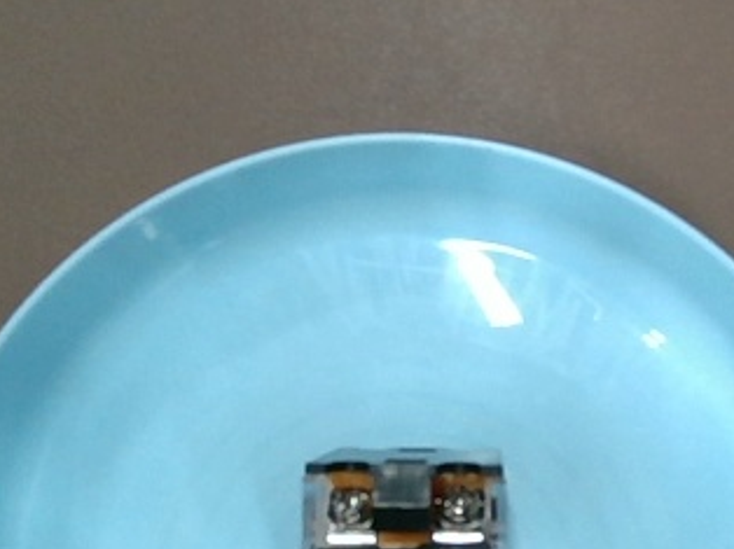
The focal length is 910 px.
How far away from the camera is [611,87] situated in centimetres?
18.7

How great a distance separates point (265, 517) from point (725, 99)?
0.128m

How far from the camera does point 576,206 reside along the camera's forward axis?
0.174 meters

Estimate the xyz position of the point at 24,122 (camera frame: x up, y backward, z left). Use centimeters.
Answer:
(3.2, -20.3, 7.2)

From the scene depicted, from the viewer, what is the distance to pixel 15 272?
7.87 inches

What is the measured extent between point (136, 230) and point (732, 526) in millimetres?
129

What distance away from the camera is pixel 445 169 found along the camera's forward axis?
177 mm

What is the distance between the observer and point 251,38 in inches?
7.81

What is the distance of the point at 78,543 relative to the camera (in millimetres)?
186

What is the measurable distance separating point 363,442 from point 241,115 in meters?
0.073

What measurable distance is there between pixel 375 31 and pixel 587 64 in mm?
45

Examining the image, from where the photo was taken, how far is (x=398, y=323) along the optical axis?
183 millimetres

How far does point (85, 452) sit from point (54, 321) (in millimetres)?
28

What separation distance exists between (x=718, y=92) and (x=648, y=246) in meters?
0.040

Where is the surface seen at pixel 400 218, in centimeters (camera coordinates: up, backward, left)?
(1.1, -18.1, -0.7)

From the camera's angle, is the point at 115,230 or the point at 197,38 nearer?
the point at 115,230

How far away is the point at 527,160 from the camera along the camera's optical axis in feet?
0.567

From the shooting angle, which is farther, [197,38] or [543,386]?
[197,38]

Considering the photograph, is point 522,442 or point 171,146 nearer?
point 522,442

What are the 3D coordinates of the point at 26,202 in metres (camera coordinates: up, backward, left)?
(0.015, -0.201, 0.071)

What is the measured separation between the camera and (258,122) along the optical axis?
7.73 inches
